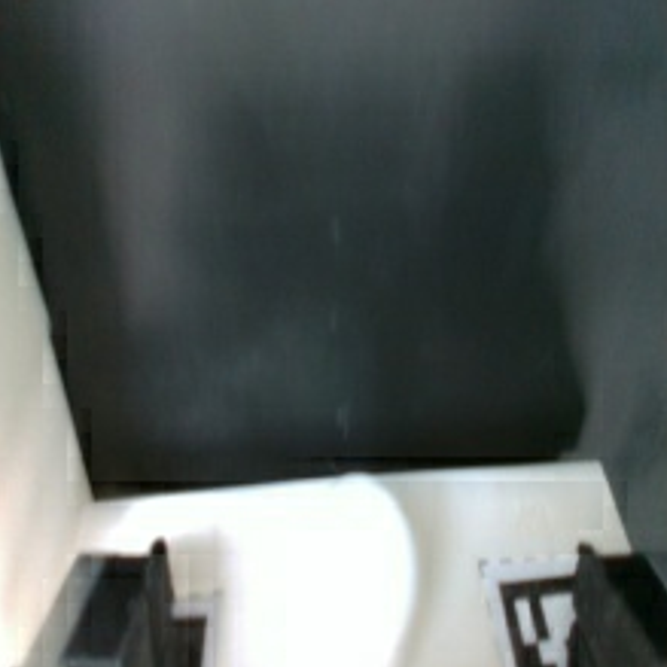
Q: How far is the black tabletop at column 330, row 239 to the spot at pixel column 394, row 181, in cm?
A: 1.3 cm
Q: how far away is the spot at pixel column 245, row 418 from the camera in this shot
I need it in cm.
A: 9.9 cm
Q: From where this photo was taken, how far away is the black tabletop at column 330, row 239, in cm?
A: 8.5 cm
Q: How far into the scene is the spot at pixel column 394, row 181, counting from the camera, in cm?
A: 8.2 cm
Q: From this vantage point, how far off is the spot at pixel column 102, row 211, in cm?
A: 8.1 cm
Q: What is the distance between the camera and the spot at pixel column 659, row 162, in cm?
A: 8.3 cm
